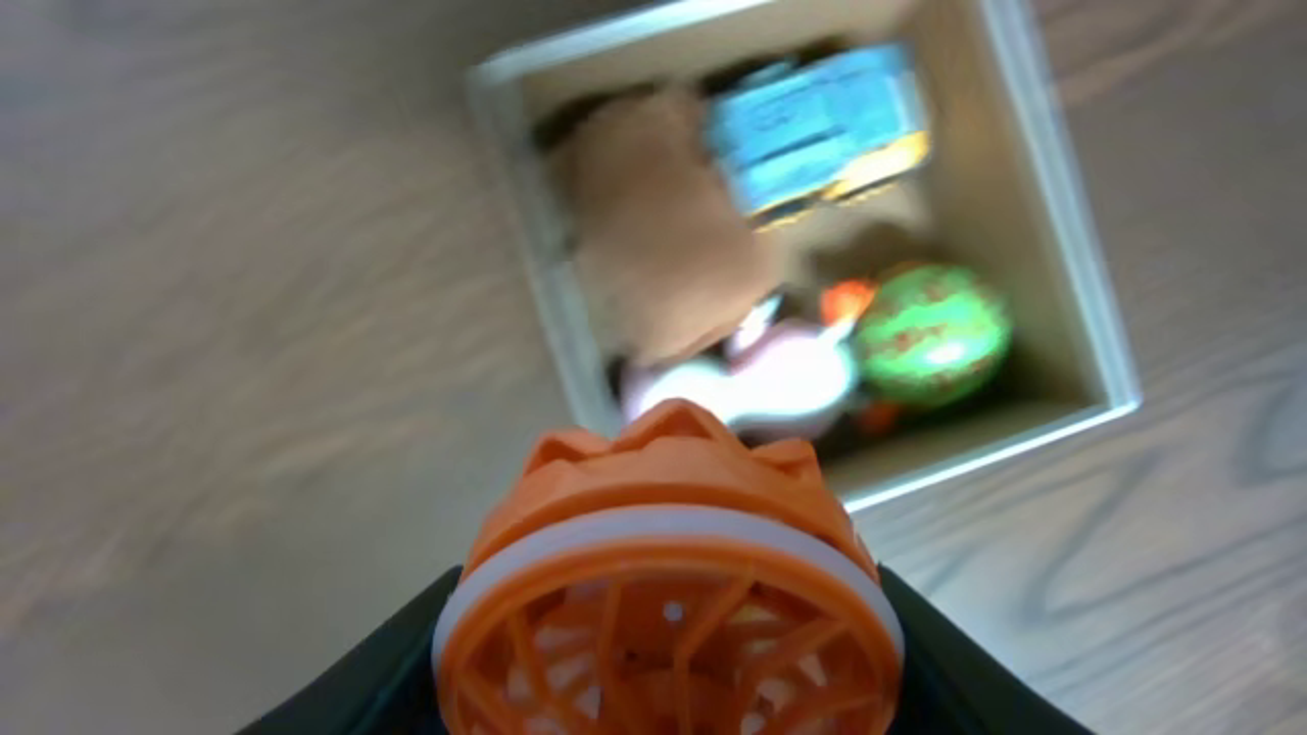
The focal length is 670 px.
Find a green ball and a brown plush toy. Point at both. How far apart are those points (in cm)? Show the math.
Green ball: at (932, 337), depth ≈ 27.3 cm
Brown plush toy: at (674, 262), depth ≈ 25.3 cm
Offset across the image ≈ 11.0 cm
Depth offset = 27.3 - 25.3 = 2.0 cm
Distance = √(offset across the image² + depth offset²) = √(11.0² + 2.0²) = 11.2 cm
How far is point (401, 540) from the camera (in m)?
0.324
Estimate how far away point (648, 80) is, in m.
0.276
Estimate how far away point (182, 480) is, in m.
0.317
